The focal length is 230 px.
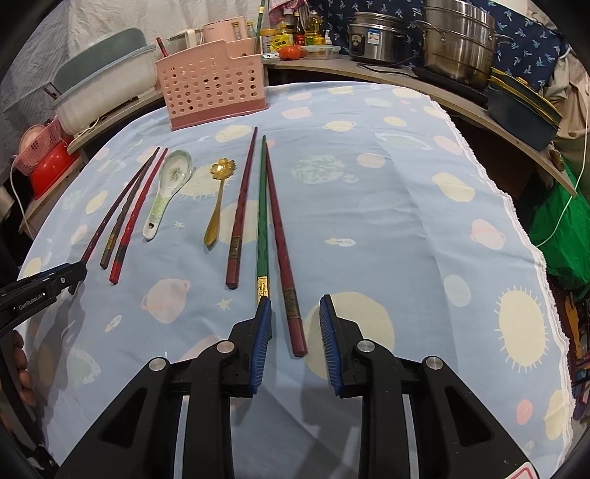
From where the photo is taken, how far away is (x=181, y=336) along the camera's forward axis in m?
0.12

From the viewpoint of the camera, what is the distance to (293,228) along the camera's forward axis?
0.564ft

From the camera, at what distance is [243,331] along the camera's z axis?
8.8 centimetres

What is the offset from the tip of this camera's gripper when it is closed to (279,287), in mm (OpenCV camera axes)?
(-12, -12, 13)

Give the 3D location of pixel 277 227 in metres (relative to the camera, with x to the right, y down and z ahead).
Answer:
(-0.015, -0.016, 0.173)

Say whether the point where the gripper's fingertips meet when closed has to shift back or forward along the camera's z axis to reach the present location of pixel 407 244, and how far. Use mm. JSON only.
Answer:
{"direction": "forward", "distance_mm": 19}

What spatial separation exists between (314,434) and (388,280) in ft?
0.33

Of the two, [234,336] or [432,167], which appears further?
[432,167]

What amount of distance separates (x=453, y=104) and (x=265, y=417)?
0.66 meters

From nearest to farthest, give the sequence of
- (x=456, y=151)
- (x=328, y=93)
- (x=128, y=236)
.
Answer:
(x=128, y=236) < (x=456, y=151) < (x=328, y=93)

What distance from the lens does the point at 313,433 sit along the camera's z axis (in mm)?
85

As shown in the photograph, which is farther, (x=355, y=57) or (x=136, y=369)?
(x=355, y=57)

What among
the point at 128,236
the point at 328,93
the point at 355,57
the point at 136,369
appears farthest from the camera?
the point at 355,57

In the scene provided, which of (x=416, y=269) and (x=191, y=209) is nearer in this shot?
(x=416, y=269)

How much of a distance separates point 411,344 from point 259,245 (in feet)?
0.39

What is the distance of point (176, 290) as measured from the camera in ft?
0.48

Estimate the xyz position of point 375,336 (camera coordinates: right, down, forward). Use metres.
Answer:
(0.044, 0.049, 0.115)

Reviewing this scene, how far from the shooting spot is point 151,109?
1.649 feet

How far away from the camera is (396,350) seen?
108 mm

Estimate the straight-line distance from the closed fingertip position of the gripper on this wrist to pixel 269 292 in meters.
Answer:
0.02

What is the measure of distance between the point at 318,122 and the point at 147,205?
0.790 ft

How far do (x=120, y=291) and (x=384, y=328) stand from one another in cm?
19.9

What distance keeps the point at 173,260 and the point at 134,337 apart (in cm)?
7.0

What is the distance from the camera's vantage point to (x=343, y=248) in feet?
0.51

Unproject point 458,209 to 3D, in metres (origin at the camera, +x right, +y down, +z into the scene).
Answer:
(0.143, -0.034, 0.163)

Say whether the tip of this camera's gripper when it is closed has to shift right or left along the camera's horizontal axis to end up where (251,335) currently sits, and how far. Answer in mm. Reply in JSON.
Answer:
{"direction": "left", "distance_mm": 19}

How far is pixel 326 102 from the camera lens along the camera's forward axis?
0.32 meters
